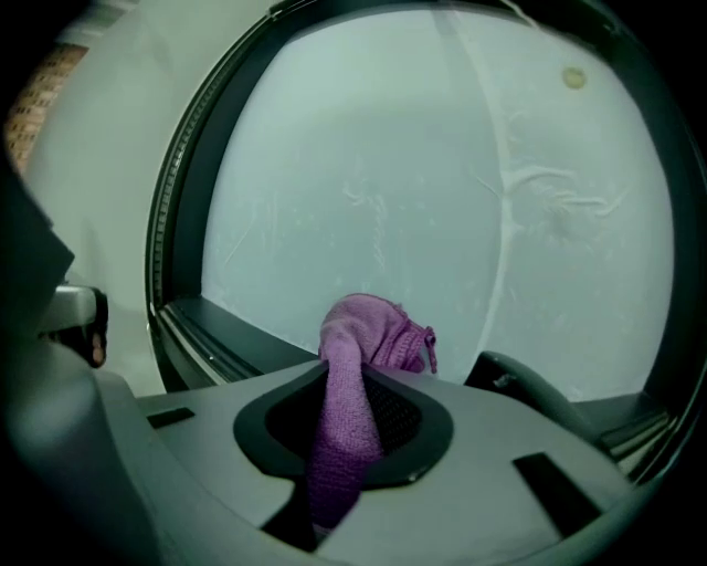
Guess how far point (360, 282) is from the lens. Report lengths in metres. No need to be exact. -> Point (360, 282) sits about 0.14 metres away.
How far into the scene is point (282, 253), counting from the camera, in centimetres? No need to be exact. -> Around 17 centimetres.
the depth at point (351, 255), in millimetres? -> 146 millimetres or so.
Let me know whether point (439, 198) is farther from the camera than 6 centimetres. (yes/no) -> yes
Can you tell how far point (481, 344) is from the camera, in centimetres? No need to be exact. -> 11 centimetres.
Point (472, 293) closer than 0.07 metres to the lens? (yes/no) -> no
